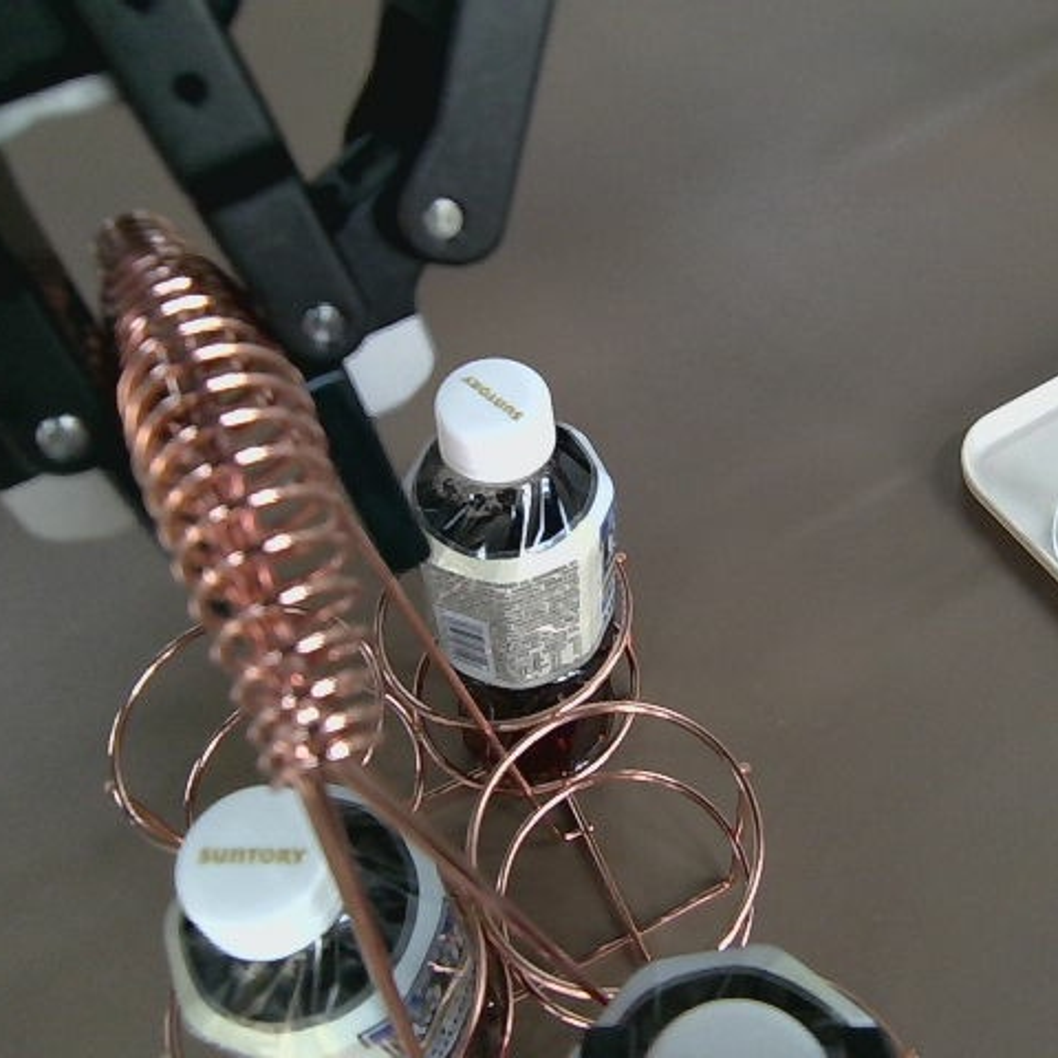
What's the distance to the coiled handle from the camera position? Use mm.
109
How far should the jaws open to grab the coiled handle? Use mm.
19
